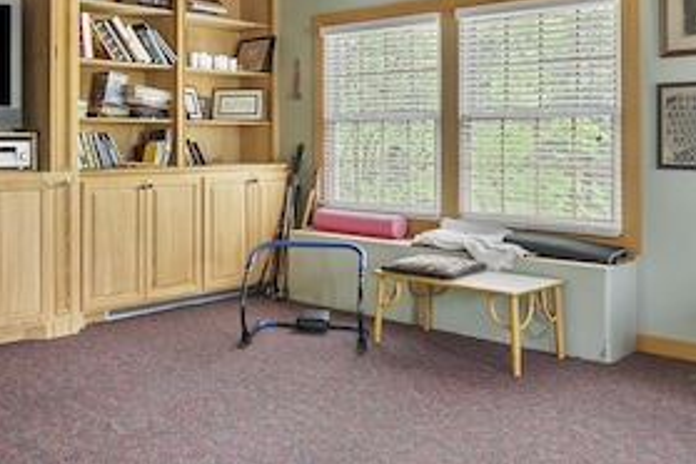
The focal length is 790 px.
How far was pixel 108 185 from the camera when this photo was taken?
195 inches

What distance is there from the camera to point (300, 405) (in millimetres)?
3556

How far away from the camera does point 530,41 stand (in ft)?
16.1

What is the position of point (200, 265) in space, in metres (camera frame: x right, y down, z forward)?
(-1.06, 0.23, 5.58)

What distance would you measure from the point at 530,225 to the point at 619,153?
69 centimetres

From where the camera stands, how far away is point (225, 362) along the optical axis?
4191 mm

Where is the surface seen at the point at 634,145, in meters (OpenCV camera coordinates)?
(1.58, -0.49, 4.55)

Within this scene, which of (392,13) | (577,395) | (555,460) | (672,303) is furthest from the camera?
(392,13)

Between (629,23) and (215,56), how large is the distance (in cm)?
299

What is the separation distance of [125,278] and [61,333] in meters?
0.59

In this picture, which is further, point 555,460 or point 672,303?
point 672,303

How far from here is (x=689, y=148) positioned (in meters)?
4.36

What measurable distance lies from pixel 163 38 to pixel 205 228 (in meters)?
1.39

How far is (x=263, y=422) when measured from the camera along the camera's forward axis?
10.9ft

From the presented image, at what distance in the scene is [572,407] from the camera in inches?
143

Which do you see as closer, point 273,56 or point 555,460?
point 555,460

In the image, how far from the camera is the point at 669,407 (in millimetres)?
3671

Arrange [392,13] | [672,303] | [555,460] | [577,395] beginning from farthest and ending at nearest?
1. [392,13]
2. [672,303]
3. [577,395]
4. [555,460]

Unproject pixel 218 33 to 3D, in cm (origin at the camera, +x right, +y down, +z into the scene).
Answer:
(-105, -160, 617)

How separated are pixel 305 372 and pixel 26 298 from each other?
68.3 inches

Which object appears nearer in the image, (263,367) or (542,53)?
(263,367)

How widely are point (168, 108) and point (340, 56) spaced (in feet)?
4.43

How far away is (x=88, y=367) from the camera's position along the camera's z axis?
4041 millimetres
